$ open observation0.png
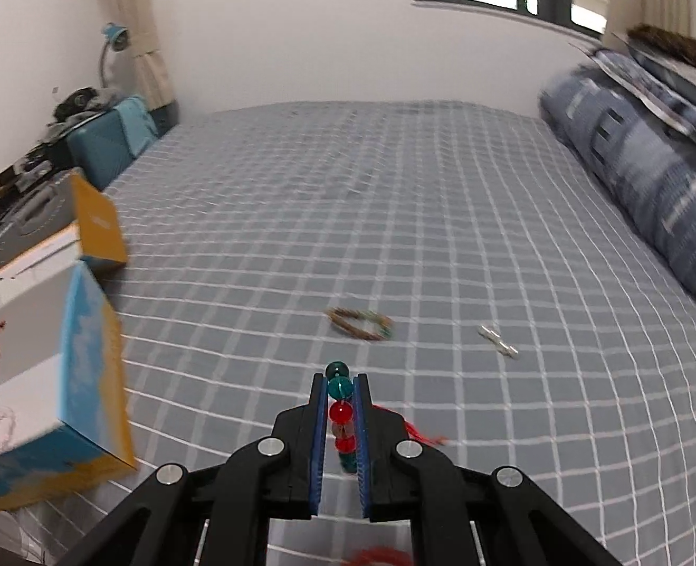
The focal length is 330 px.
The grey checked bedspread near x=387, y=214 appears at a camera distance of 55.9 cm.
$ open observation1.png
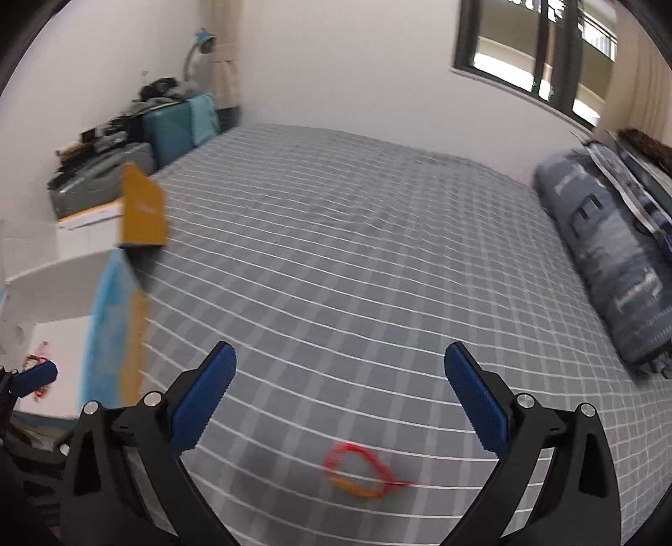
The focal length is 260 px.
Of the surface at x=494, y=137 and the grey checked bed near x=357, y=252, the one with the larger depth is the surface at x=494, y=137.
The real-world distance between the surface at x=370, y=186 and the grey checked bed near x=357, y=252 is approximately 33.4 cm.
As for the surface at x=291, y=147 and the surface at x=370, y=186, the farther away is the surface at x=291, y=147.
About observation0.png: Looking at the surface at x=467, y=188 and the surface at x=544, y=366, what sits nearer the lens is the surface at x=544, y=366.
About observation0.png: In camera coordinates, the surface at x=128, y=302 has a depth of 41.3 cm.
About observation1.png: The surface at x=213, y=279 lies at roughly 39.3 cm from the camera.
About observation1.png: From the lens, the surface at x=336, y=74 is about 84.2 cm away.
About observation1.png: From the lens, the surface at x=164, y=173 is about 71.8 cm away.
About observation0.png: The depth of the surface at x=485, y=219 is 54.5 cm.
